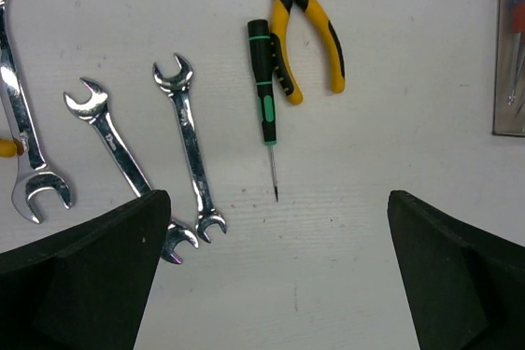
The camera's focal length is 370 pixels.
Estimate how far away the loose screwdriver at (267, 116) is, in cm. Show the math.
Real span ≈ 14.0 cm
Opposite edges: (258, 19), (275, 195)
Span in pixels = √((275 − 258)² + (195 − 19)²) = 177 px
Depth = focal length × real span ÷ span in pixels = 370 × 14.0 ÷ 177 = 29.3 cm
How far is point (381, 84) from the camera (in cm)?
32.3
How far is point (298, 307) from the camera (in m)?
0.322
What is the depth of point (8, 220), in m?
0.260
